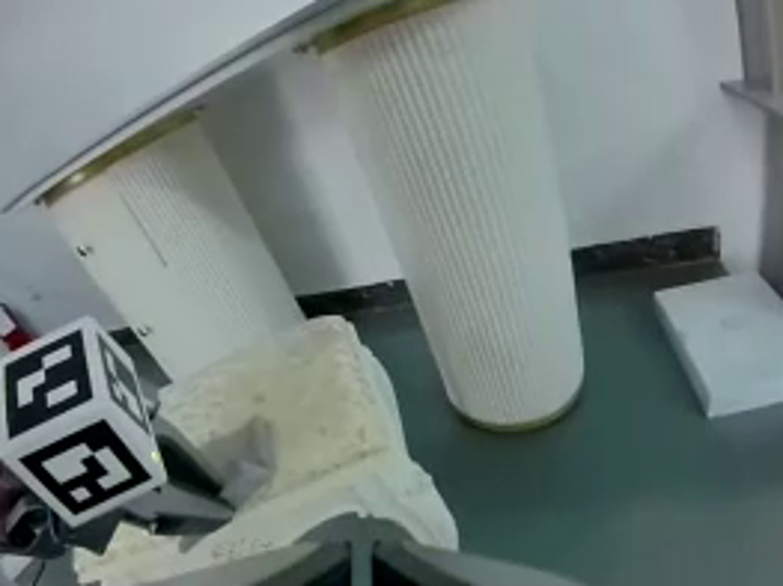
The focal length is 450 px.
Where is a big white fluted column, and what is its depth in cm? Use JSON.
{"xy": [156, 221], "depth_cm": 85.6}
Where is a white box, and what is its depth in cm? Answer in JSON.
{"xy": [745, 349], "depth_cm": 66.6}
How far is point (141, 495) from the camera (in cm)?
25.1
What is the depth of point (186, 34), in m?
1.042
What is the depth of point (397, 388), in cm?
105.4
